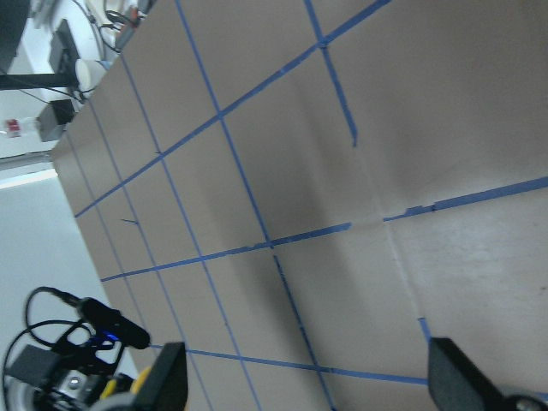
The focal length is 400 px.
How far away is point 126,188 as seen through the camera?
1045 millimetres

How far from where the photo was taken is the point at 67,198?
140.7cm

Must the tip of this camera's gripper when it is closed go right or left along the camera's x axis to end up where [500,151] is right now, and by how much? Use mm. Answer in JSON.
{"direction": "right", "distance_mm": 217}

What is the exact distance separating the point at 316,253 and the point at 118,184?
66.7 cm

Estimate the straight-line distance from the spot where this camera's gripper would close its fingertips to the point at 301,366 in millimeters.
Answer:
630

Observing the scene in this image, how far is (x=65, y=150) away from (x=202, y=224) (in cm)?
71.3

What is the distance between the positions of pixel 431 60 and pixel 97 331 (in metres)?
0.46

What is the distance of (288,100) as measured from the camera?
57.6cm

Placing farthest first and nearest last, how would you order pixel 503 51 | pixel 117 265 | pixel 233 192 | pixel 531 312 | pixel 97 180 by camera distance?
pixel 117 265
pixel 97 180
pixel 233 192
pixel 531 312
pixel 503 51

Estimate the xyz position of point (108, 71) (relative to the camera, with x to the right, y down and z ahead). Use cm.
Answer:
(-38.9, -31.2, 92.5)

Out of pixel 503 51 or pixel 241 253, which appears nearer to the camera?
pixel 503 51

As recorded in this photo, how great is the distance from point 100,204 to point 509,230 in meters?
1.10

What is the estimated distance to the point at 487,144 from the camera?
1.349ft

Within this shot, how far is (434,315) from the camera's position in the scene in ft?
1.69

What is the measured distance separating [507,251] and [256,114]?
396 millimetres

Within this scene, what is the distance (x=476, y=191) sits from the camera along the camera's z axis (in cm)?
43.2

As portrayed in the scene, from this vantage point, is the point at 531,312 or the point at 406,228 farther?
the point at 406,228

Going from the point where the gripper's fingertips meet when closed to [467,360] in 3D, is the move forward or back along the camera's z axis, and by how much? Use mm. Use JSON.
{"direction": "back", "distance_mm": 34}

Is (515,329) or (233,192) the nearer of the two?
(515,329)

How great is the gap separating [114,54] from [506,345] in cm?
100.9

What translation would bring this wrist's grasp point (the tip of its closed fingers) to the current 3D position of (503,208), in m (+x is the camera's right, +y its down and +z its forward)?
(0.228, -0.055, 0.258)

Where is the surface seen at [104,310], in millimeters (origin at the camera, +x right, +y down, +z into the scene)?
(-193, 118, 448)

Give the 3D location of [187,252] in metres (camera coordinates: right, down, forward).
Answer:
(-0.201, 0.107, 0.914)

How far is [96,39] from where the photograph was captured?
3.372 ft

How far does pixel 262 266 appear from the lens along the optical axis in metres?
0.74

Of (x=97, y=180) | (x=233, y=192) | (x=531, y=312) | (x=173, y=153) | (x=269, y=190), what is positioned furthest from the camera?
(x=97, y=180)

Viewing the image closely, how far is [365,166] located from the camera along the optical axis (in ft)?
1.71
